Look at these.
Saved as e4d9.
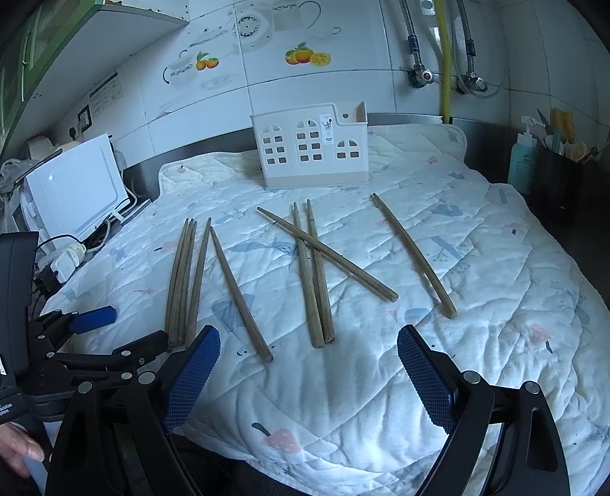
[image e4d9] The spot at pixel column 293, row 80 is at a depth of 45.9 cm.
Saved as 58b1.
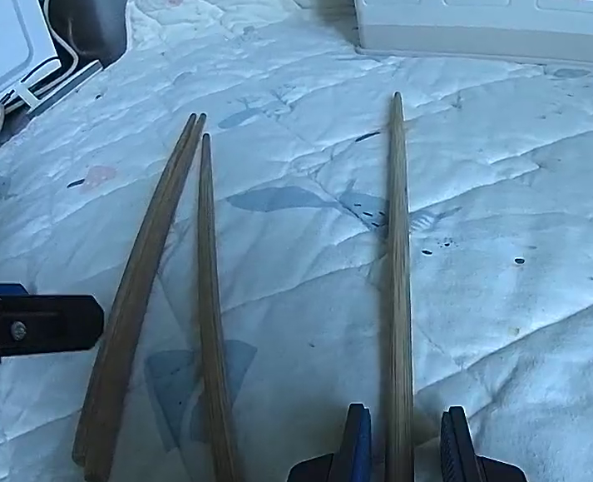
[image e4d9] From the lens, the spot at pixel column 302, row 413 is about 12.0 cm away.
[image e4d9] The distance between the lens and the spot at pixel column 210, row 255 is 27.3 cm.
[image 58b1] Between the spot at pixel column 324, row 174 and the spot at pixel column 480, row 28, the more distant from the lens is the spot at pixel column 480, row 28.
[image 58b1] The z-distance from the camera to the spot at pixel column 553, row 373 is 12.1 cm.
